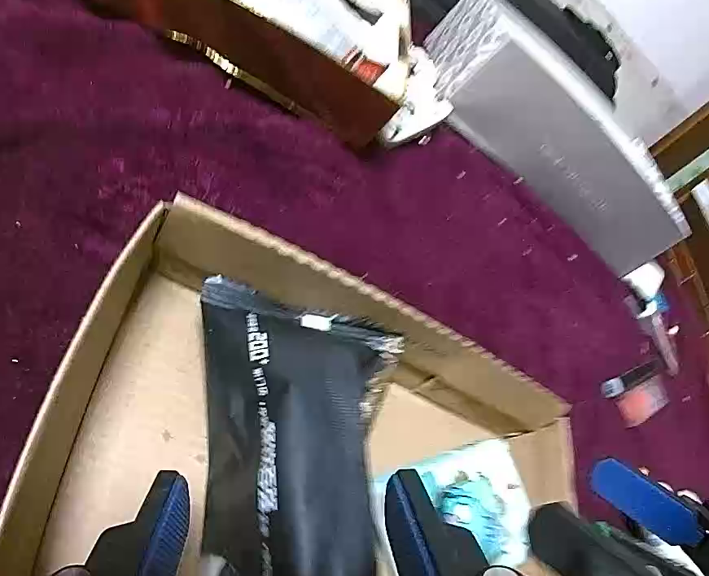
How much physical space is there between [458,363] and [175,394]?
0.378ft

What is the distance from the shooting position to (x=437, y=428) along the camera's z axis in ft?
0.703

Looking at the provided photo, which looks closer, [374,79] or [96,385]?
[96,385]

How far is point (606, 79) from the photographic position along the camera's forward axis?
1.350 meters

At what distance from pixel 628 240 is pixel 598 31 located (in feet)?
4.307

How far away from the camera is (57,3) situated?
0.656 ft

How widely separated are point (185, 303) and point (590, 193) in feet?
1.281

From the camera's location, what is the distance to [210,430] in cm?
13.9

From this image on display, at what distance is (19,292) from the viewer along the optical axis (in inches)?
5.22

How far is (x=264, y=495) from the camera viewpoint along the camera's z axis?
0.393 feet

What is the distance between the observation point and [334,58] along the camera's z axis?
0.245m

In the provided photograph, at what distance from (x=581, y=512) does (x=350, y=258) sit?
20.4 cm

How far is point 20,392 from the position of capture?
4.66 inches

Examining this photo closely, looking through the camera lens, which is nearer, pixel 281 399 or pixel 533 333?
pixel 281 399

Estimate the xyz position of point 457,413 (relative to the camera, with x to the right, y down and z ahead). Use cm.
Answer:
(4.9, 5.7, 22.5)

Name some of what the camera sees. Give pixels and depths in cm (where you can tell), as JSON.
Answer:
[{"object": "open cardboard box", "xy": [118, 329]}, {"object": "black foil packet", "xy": [289, 427], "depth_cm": 13.3}]

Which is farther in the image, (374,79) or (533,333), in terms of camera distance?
(533,333)

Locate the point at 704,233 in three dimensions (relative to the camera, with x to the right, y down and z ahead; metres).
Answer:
(1.010, -0.192, 1.175)
